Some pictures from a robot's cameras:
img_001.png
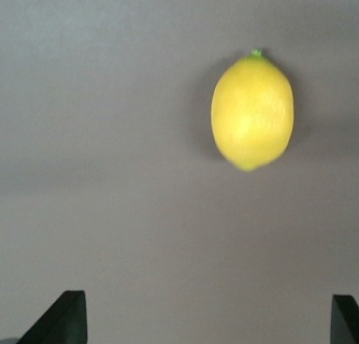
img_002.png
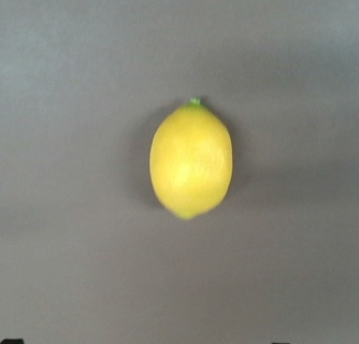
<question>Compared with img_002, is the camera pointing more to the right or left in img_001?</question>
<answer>left</answer>
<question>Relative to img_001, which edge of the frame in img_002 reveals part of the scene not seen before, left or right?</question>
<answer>right</answer>
